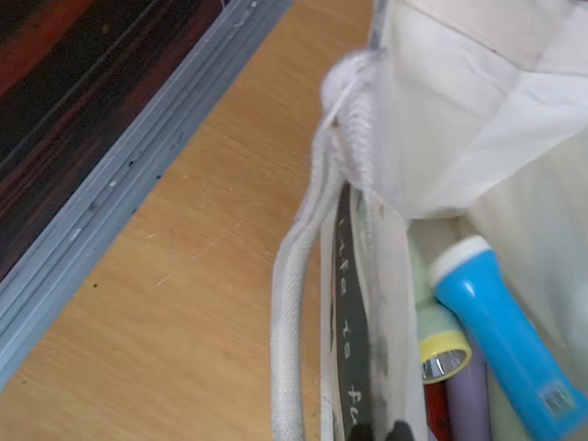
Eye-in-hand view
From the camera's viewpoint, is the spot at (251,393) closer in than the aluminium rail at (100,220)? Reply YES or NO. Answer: YES
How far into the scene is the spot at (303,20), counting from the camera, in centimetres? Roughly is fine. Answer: 43 cm
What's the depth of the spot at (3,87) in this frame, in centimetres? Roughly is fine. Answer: 32 cm
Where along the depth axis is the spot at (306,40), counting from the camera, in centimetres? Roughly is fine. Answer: 42 cm
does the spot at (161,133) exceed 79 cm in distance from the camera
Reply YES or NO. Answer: NO
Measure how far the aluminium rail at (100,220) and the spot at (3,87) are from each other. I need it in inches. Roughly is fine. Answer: 5 in
